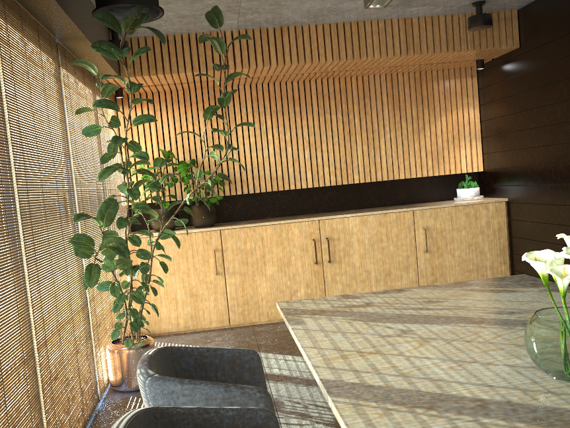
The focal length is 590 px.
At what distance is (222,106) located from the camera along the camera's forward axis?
5078 mm

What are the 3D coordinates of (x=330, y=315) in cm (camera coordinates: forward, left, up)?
(352, -27, -61)

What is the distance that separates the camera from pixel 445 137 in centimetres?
814

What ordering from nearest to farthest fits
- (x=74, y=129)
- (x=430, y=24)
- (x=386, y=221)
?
(x=74, y=129)
(x=430, y=24)
(x=386, y=221)

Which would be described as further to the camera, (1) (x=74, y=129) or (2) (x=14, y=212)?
(1) (x=74, y=129)

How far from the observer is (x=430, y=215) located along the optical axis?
753 cm

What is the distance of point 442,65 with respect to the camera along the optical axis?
25.5 feet

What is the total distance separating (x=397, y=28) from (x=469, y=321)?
4595 millimetres

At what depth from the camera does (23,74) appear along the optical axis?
148 inches

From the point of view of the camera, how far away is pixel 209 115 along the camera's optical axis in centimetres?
516

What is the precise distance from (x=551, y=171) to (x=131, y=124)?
5.20 meters

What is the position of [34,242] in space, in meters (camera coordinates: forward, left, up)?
(3.61, 1.56, -0.18)

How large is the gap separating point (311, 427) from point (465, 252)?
13.7 feet

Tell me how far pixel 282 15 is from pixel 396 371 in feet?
15.5

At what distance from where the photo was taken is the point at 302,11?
616cm

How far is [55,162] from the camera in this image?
172 inches

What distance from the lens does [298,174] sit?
7.91 meters

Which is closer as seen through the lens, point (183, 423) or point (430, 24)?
point (183, 423)

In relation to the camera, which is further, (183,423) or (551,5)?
(551,5)

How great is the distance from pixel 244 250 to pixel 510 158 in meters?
3.53

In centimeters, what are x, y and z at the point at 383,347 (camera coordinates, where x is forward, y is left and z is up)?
(278, -47, -63)

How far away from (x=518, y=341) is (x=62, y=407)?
9.45 ft

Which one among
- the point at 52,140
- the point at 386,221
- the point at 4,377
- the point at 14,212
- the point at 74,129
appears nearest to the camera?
the point at 4,377
